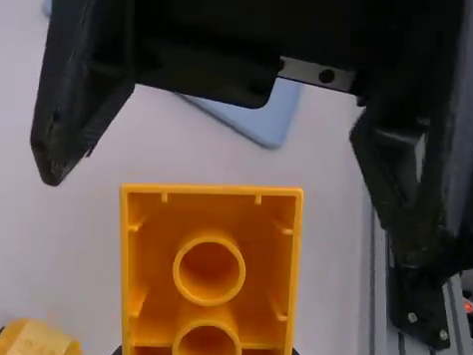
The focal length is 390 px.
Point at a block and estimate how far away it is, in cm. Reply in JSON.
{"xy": [210, 317], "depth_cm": 7.9}
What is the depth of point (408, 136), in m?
0.125
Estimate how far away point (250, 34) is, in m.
0.131
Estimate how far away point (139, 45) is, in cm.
13.4
